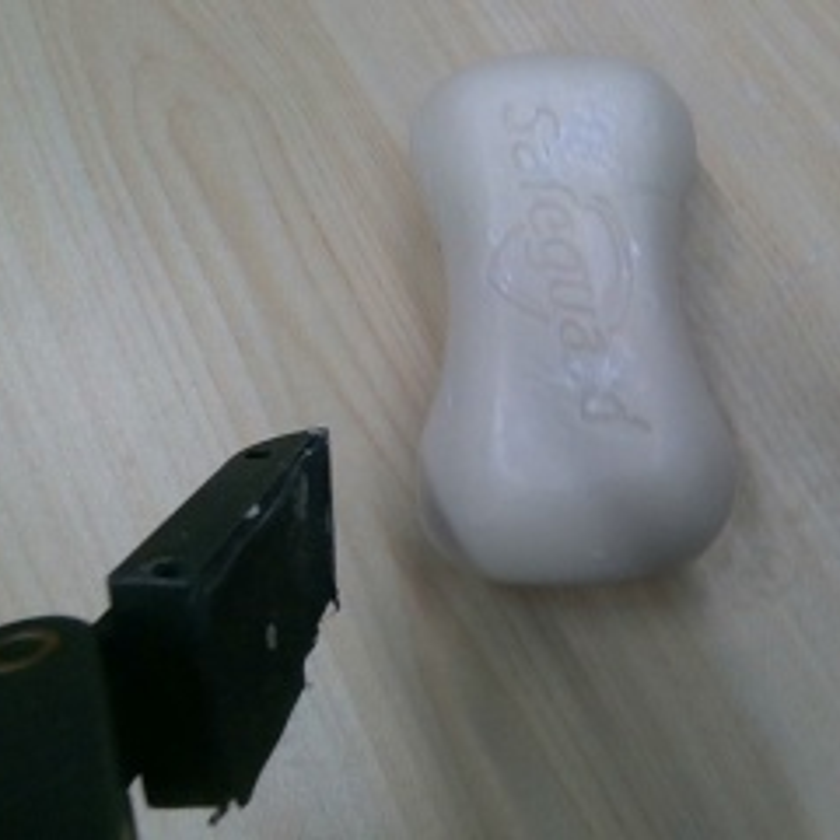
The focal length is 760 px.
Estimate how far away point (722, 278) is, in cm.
15.4
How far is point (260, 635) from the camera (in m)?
0.074
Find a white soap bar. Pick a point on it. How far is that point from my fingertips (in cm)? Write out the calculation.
Where the fingertips would meet: pixel (580, 463), depth: about 11.2 cm
White soap bar: pixel (575, 323), depth: about 11.8 cm
Ahead = object depth - fingertip depth = 11.8 - 11.2 = 0.6 cm
Right of the fingertips: about 0.0 cm
Down from the fingertips: about -2.1 cm
Straight-line distance = sqrt(ahead^2 + right^2 + down^2) = sqrt(0.6^2 + 0.0^2 + (-2.1)^2) = 2.2 cm
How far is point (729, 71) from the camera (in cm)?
16.4
